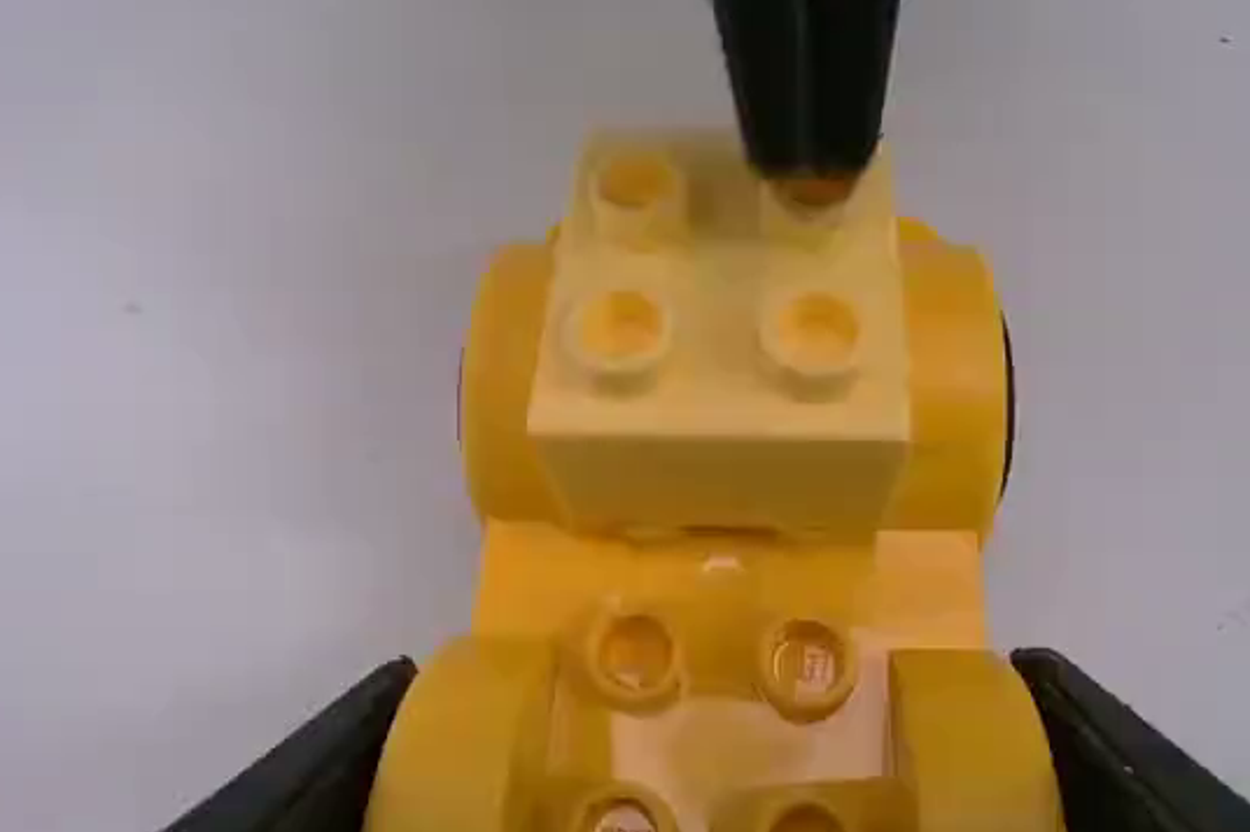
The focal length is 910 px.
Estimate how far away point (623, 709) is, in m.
0.085
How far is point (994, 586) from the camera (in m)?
0.113
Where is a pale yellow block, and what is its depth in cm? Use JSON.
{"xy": [719, 397], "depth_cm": 8.0}
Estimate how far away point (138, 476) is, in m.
0.125
